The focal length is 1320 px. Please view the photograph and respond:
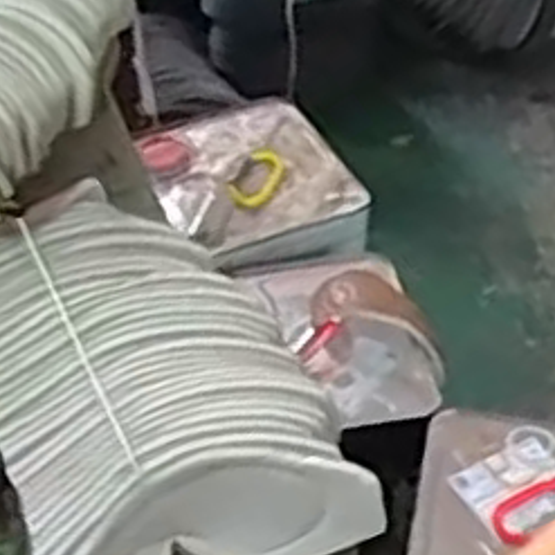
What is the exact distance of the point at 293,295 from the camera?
4.526 feet

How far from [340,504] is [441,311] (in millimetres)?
1152

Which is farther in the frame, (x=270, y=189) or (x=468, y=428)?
(x=270, y=189)

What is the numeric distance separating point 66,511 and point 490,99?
158.5 cm

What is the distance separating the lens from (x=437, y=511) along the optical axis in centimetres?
117.7

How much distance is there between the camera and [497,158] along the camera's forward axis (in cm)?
209.9

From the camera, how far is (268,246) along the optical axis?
1.452 m

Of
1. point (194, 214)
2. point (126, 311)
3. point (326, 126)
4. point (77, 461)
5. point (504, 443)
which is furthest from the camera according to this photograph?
point (326, 126)

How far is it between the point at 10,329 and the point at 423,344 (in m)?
0.647

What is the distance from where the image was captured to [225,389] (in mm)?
706

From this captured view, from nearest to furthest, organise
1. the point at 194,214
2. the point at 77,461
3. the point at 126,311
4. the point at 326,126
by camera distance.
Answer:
the point at 77,461
the point at 126,311
the point at 194,214
the point at 326,126

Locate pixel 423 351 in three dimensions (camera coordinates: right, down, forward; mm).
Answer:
(147, 75, 1329)

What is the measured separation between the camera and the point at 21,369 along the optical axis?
73.8 centimetres

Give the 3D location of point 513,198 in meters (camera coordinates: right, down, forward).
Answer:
(0.365, -0.121, 2.057)

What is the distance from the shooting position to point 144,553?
26.54 inches

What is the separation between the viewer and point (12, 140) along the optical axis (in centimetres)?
82.3

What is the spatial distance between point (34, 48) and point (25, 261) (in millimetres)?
164

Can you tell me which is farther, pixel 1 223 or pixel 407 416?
pixel 407 416

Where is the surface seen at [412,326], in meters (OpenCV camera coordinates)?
(0.136, 0.050, 1.330)

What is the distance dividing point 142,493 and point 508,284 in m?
1.283

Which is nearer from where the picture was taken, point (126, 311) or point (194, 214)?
point (126, 311)

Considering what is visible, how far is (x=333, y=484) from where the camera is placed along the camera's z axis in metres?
0.672

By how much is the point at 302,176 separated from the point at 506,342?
441 millimetres
